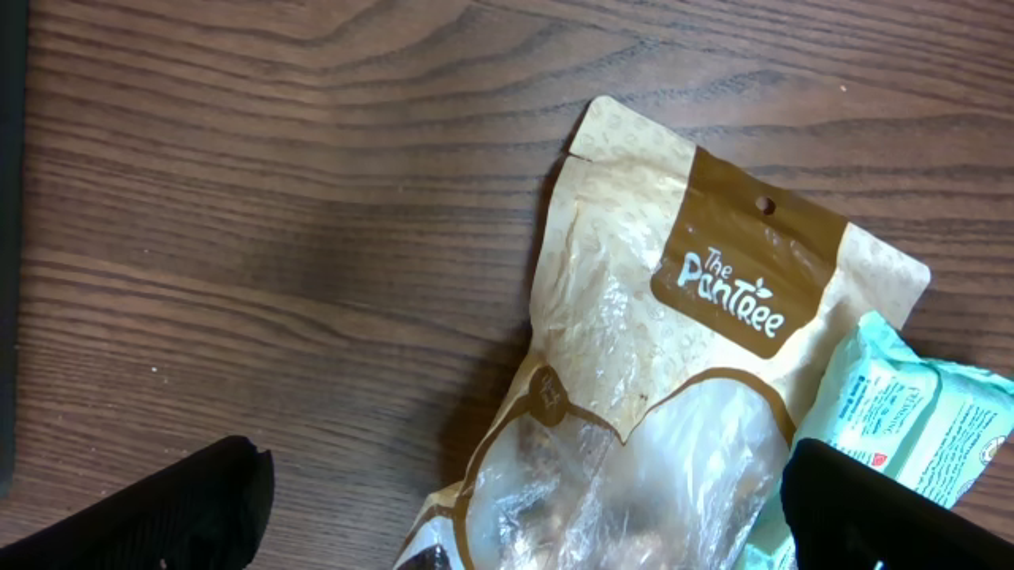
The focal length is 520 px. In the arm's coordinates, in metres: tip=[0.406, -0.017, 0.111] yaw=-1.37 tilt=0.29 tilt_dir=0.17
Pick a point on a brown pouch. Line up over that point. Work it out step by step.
Brown pouch: at (709, 282)
Where the gripper would land: (502, 321)
Error right in the picture ≈ 0.072 m
Error up in the picture ≈ 0.021 m
Picture right, in the arm's axes = (cos(yaw), sin(yaw)) = (cos(-1.37), sin(-1.37)) = (0.199, -0.980)
Picture up, in the arm's axes = (-sin(yaw), cos(yaw)) = (0.980, 0.199)
Move = error right · picture right + error up · picture up = 0.072 · (0.199, -0.980) + 0.021 · (0.980, 0.199) = (0.035, -0.066) m
New position = tip + move = (0.406, -0.017) + (0.035, -0.066) = (0.441, -0.083) m
Distance to move = √(0.035² + (-0.066)²) = 0.075 m
Already lined up (within 0.02 m)? 0.075 ≥ 0.02, so no
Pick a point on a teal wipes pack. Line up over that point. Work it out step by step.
Teal wipes pack: at (913, 412)
Where the gripper would land: (502, 321)
Error right in the picture ≈ 0.145 m
Error up in the picture ≈ -0.022 m
Picture right, in the arm's axes = (cos(yaw), sin(yaw)) = (cos(-1.37), sin(-1.37)) = (0.199, -0.980)
Picture up, in the arm's axes = (-sin(yaw), cos(yaw)) = (0.980, 0.199)
Move = error right · picture right + error up · picture up = 0.145 · (0.199, -0.980) + (-0.022) · (0.980, 0.199) = (0.007, -0.146) m
New position = tip + move = (0.406, -0.017) + (0.007, -0.146) = (0.413, -0.163) m
Distance to move = √(0.007² + (-0.146)²) = 0.146 m
Already lined up (within 0.02 m)? 0.146 ≥ 0.02, so no
